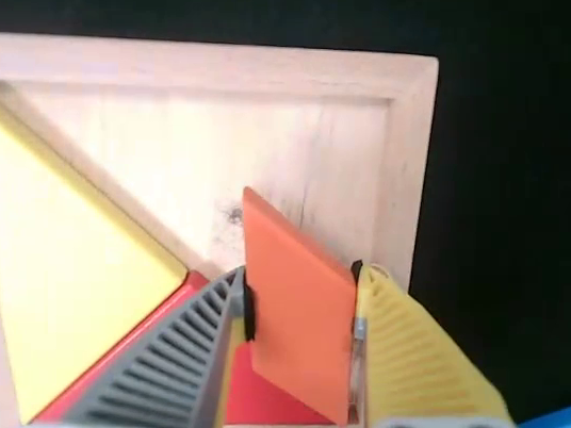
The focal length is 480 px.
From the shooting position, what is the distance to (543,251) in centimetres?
14.4

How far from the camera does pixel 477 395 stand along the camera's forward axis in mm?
83

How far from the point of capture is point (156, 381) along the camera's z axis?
3.42 inches

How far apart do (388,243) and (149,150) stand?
7.0cm

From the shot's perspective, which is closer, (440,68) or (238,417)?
(440,68)

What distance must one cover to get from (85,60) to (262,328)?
78 mm

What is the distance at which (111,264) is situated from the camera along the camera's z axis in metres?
0.13

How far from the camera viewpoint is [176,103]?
121mm

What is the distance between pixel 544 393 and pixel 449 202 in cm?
7.8

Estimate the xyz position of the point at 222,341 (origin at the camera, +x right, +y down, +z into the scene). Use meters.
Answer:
(-0.013, 0.026, 0.101)

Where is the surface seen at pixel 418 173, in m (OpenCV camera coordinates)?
(0.036, -0.011, 0.131)

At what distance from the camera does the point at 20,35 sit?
11.1 cm

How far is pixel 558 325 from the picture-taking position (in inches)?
6.03

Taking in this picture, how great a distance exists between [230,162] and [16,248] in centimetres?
5.9

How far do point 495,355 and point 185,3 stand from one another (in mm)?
138

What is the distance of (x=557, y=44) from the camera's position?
0.410ft

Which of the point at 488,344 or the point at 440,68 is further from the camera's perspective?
the point at 488,344

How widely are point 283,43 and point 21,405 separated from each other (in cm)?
12.5

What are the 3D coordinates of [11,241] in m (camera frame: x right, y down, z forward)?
(-0.070, 0.007, 0.125)

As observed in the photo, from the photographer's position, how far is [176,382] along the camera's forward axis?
0.286 ft

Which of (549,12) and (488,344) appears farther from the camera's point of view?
(488,344)
